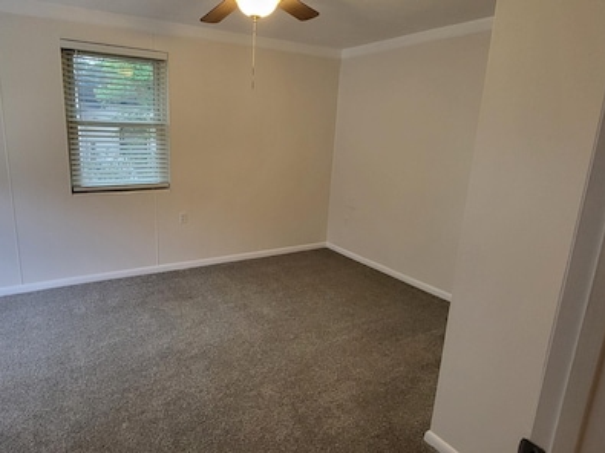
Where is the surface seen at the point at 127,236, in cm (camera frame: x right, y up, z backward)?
(-163, -9, -344)

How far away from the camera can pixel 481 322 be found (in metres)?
1.61

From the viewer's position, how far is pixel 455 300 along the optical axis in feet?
5.59

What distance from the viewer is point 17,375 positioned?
2016mm

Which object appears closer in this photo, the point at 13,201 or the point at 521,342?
the point at 521,342

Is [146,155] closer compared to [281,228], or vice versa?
[146,155]

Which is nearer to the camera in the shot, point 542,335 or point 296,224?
point 542,335

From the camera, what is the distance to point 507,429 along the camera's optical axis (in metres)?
1.56

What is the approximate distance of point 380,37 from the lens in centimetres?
372

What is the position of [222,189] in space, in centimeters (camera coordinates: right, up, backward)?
(-83, 39, -391)

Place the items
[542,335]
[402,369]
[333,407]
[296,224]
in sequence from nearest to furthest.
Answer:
1. [542,335]
2. [333,407]
3. [402,369]
4. [296,224]

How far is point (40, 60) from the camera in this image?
2734mm

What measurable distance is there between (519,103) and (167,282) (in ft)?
9.83

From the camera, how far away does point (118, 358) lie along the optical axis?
7.43 ft

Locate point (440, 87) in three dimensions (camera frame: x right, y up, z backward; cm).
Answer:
(114, 117, -345)

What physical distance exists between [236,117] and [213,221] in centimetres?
108

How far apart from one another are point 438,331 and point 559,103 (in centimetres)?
203

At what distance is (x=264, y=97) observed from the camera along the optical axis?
3.94 m

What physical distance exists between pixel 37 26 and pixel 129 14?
69cm

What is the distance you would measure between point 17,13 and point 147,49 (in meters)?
0.95

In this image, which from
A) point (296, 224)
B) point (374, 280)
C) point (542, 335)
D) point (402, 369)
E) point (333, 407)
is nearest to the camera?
point (542, 335)

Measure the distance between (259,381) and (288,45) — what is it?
3.24m

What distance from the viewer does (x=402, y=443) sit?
1.87 meters
